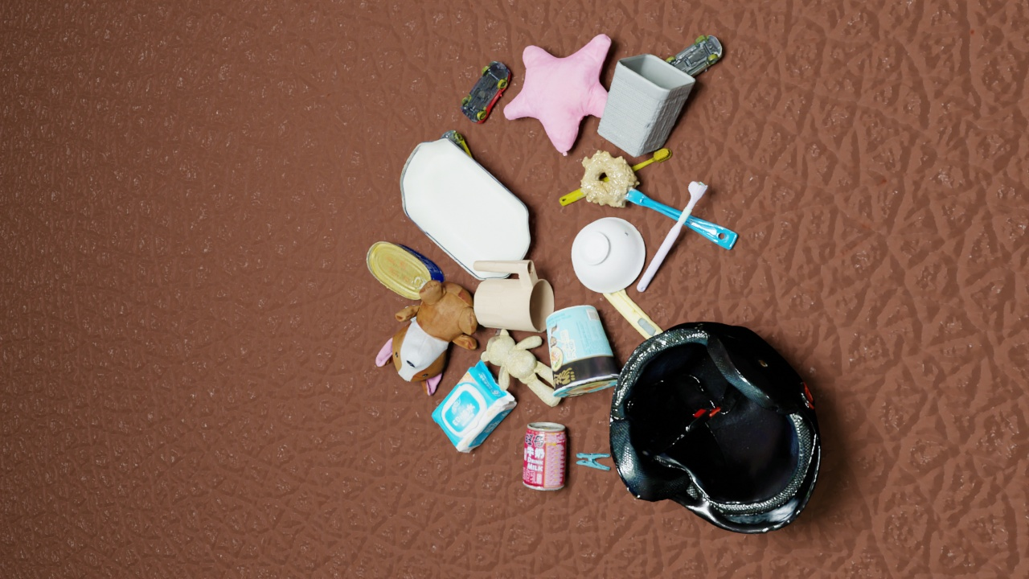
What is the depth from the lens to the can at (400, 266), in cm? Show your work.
Opposite edges: (375, 242), (442, 281)
True span across the view ≈ 13.6 cm
Apparent span = √((442 − 375)² + (281 − 242)²) = 78 px
Focal length ≈ 740 px
Distance from the camera = focal length × true span / apparent span = 740 × 13.6 / 78 = 129.0 cm
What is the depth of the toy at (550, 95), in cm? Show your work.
Opposite edges: (505, 116), (611, 40)
True span across the view ≈ 20.4 cm
Apparent span = √((611 − 505)² + (116 − 40)²) = 130 px
Distance from the camera = focal length × true span / apparent span = 740 × 20.4 / 130 = 116.1 cm
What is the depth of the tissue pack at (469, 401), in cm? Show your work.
Opposite edges: (497, 383), (447, 437)
True span across the view ≈ 12.2 cm
Apparent span = √((497 − 447)² + (437 − 383)²) = 74 px
Distance from the camera = focal length × true span / apparent span = 740 × 12.2 / 74 = 122.0 cm
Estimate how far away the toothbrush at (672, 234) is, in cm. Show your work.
Opposite edges: (700, 182), (643, 291)
True span across the view ≈ 17.8 cm
Apparent span = √((700 − 643)² + (291 − 182)²) = 123 px
Distance from the camera = focal length × true span / apparent span = 740 × 17.8 / 123 = 107.1 cm
